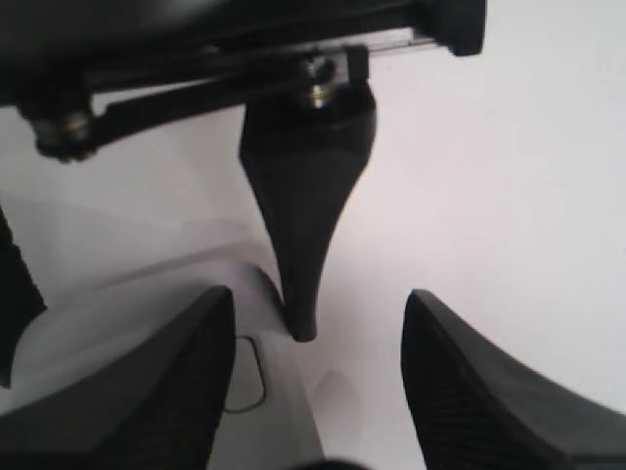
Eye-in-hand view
**Question:** Can you tell if pixel [341, 390] is more than 10 inches away from the camera?
**Answer:** No.

**Question:** Which sits in front relative to the camera, pixel [370, 268] or pixel [476, 371]?
**Answer:** pixel [476, 371]

**Question:** Tell me how far into the scene pixel [585, 372] sits, measured from the camera. Report lengths in inches. Just the number.
**Answer:** 5.6

**Question:** Which object lies further away from the lens, pixel [491, 388] or pixel [103, 263]?
**Answer:** pixel [103, 263]

**Question:** depth from camera for pixel [619, 305]
Report lengths in inches. Just the number.
**Answer:** 5.9

